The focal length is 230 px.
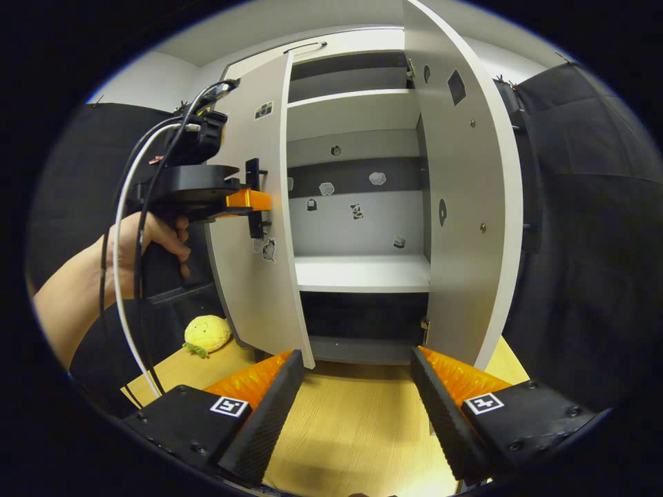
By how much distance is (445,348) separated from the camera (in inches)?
9.49

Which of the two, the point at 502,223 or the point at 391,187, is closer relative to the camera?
the point at 502,223

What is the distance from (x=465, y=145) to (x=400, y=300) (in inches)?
23.70

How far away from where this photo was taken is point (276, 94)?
0.868 feet

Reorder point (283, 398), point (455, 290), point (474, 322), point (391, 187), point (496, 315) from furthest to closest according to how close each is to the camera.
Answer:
point (391, 187) > point (455, 290) > point (474, 322) > point (496, 315) > point (283, 398)

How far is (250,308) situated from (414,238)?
49.6 cm

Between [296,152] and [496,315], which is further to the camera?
[296,152]

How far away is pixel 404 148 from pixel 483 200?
0.531m

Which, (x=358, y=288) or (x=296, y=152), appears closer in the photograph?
(x=358, y=288)

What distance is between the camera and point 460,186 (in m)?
0.190

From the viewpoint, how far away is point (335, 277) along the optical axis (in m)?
0.482

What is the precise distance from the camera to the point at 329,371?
530 mm

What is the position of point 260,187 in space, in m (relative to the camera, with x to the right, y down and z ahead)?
(-0.108, -0.104, 0.311)

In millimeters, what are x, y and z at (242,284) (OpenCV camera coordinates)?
(-176, 78, 403)

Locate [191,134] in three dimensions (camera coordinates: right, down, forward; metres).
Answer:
(-0.129, -0.114, 0.144)

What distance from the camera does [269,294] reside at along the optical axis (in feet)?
1.181

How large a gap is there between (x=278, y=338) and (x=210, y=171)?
0.358 metres

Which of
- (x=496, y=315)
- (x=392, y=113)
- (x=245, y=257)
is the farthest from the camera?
(x=392, y=113)

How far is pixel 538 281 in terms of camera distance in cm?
63.7

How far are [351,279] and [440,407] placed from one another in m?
0.398

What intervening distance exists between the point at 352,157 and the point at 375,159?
7.0cm

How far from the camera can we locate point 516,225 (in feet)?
0.354

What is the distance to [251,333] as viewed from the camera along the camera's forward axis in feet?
1.486
